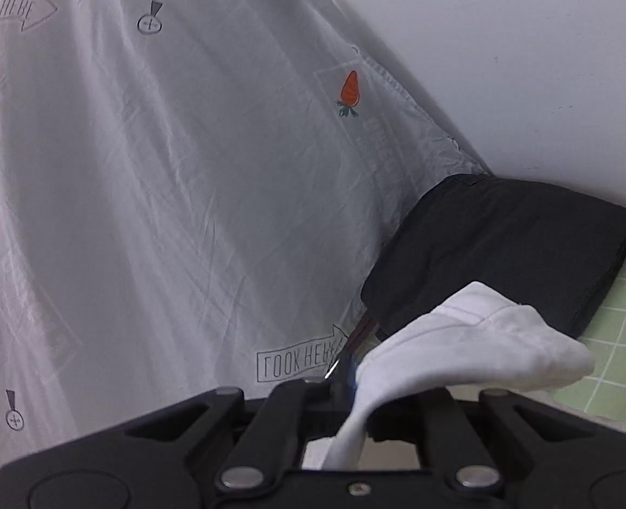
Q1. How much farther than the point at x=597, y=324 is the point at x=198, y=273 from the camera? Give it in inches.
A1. 4.4

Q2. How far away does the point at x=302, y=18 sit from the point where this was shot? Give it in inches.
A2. 16.2

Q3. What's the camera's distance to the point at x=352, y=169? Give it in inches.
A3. 17.9

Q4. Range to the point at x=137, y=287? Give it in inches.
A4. 15.5

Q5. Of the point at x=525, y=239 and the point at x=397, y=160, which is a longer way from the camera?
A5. point at x=397, y=160

